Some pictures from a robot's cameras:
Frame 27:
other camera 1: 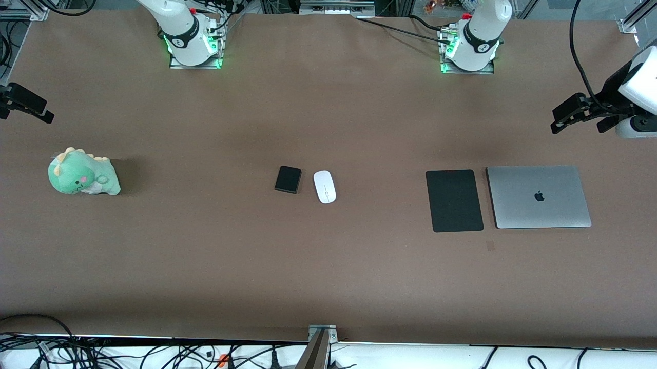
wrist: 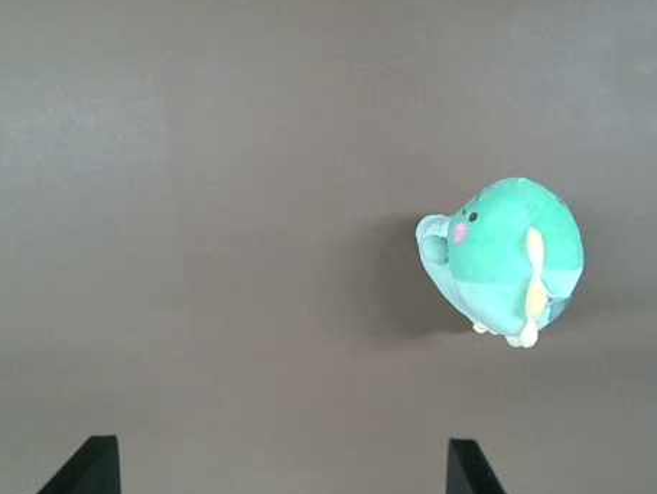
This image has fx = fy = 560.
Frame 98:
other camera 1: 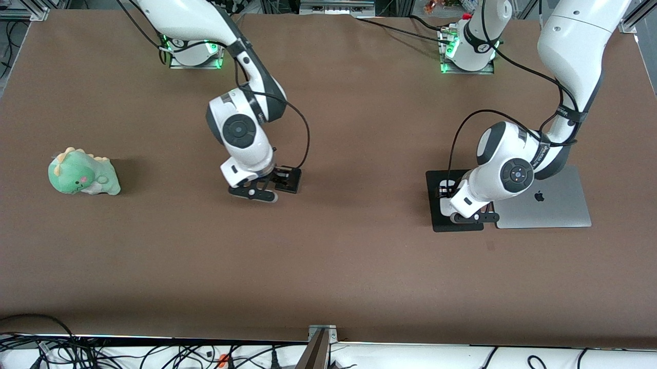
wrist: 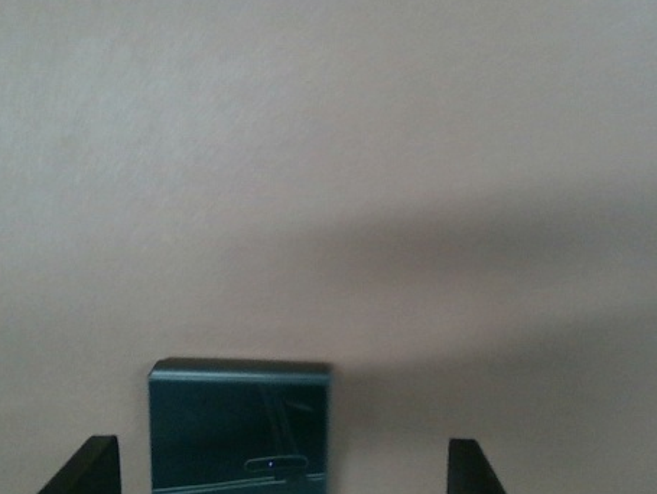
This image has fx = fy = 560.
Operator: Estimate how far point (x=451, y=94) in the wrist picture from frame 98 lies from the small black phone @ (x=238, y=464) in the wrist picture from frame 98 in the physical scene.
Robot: ~17.1 centimeters
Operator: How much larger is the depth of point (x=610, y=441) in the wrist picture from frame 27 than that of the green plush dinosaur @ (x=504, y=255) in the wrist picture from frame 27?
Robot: ~19.9 centimeters
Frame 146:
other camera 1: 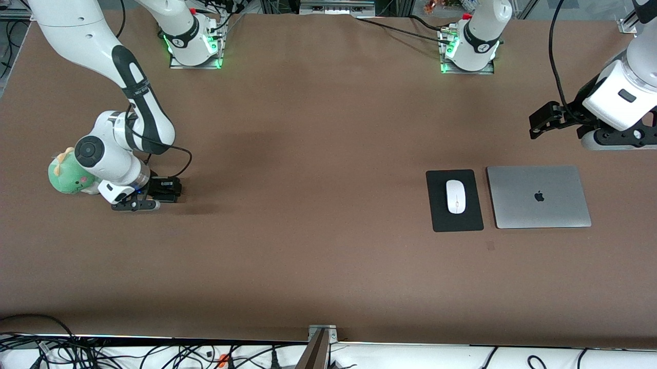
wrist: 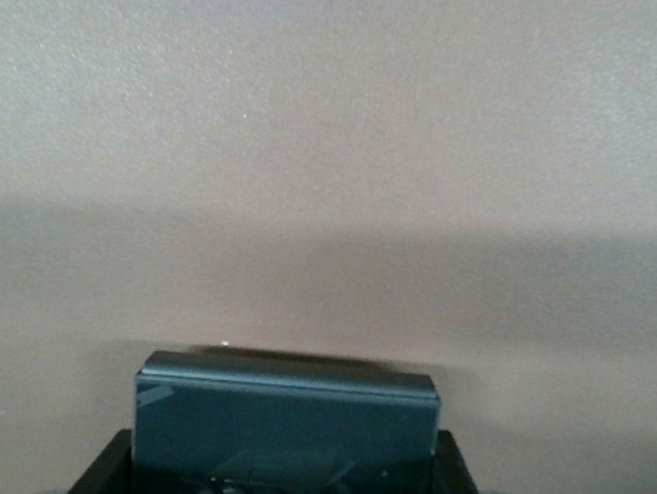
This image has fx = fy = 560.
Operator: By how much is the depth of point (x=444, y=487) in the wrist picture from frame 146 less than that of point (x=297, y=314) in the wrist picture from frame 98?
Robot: 10.8 centimeters
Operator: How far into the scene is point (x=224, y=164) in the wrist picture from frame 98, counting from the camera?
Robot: ~22.4 centimeters
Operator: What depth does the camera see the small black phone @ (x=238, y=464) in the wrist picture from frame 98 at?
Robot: ~22.5 centimeters
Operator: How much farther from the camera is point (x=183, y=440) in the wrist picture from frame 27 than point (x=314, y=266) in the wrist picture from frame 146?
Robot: 47.2 centimeters
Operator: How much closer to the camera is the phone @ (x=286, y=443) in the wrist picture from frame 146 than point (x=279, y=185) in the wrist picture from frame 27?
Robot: 45.9 centimeters
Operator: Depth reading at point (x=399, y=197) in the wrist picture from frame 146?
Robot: ~15.2 centimeters
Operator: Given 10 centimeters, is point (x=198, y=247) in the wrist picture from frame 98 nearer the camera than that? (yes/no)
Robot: no
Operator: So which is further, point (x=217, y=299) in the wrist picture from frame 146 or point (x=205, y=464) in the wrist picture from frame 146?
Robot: point (x=217, y=299) in the wrist picture from frame 146
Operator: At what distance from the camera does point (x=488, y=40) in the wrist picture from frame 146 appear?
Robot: ~14.6 centimeters
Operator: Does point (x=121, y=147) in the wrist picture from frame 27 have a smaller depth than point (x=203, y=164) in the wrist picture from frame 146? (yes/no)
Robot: no
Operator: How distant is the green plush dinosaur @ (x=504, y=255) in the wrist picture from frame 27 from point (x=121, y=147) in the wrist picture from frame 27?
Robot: ~40.6 centimeters
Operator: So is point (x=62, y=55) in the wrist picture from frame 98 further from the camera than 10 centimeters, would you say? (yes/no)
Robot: yes
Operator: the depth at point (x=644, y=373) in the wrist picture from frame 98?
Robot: ~23.5 centimeters
